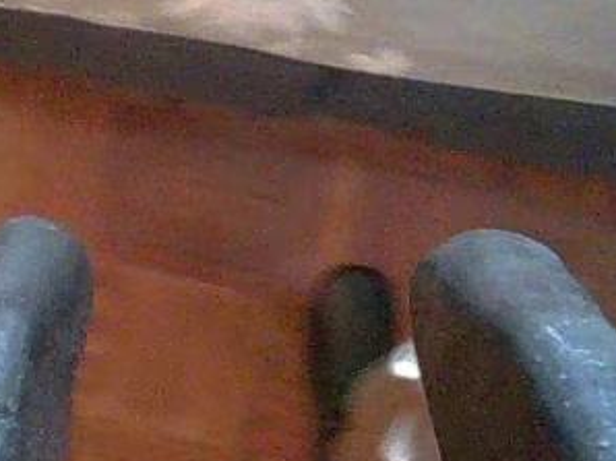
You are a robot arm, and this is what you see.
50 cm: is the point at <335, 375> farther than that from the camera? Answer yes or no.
Yes
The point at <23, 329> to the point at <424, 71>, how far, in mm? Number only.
356
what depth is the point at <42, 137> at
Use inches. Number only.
26.8
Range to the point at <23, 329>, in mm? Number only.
71
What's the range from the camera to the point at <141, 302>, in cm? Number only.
69.0
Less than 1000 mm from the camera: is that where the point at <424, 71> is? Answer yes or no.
Yes
